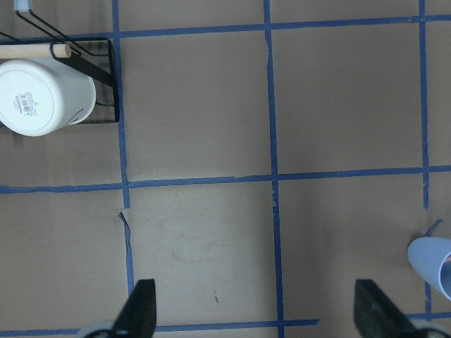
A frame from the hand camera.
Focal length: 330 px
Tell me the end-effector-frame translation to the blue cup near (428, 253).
Right by 27.2 cm / down by 9.2 cm / forward by 29.2 cm.
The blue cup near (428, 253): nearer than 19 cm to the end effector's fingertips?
No.
